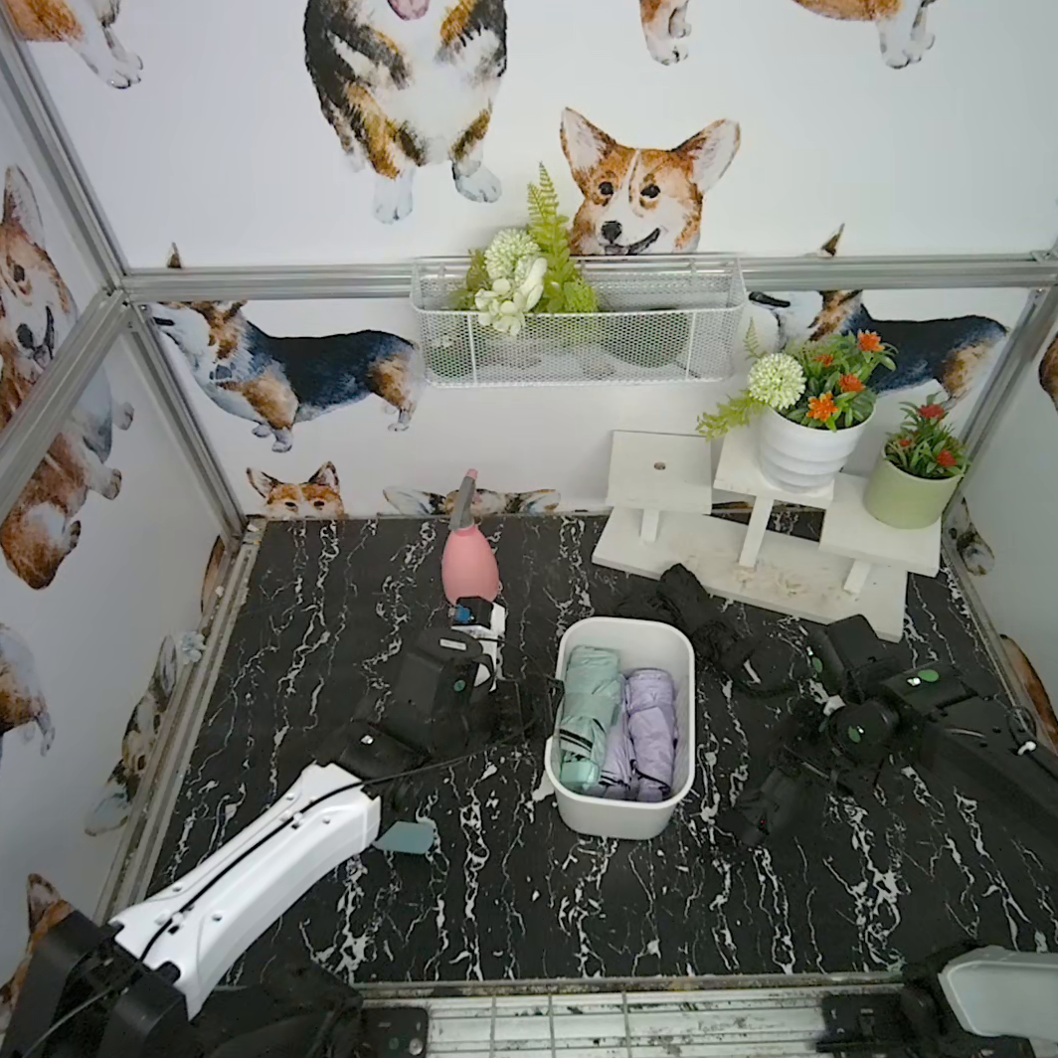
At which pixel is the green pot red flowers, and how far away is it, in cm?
(912, 478), 93.1 cm
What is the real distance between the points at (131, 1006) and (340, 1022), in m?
0.309
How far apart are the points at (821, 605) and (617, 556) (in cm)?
31.7
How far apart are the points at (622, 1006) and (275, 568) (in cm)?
80.6
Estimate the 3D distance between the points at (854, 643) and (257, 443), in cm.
91.9
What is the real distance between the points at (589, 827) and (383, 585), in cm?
50.0
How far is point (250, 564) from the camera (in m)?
1.206
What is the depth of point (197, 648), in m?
1.128
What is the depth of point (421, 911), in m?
0.844
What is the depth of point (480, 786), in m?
0.942
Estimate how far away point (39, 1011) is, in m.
0.414
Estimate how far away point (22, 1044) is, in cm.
41.7
